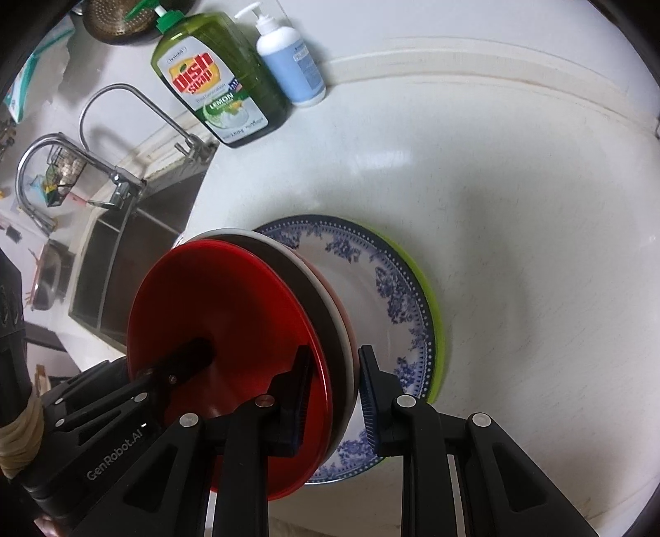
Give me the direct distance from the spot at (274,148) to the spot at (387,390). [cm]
32.3 centimetres

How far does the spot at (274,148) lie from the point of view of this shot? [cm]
30.0 centimetres

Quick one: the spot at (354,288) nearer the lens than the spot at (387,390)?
no

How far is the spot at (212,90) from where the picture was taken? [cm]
22.0 centimetres

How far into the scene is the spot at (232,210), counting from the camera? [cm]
29.0 centimetres

